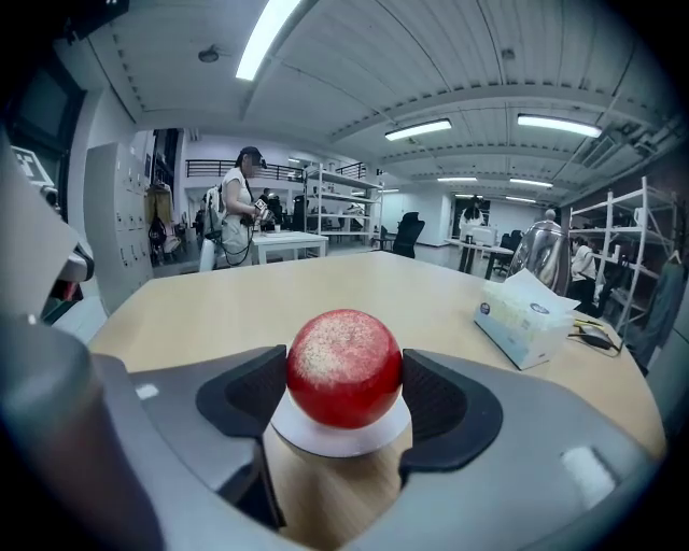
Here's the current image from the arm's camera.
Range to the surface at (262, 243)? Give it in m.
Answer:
1.04
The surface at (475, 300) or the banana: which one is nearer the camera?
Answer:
Can't see any banana
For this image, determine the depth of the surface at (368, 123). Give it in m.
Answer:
2.30
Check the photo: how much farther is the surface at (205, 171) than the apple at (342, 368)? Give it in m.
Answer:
5.00
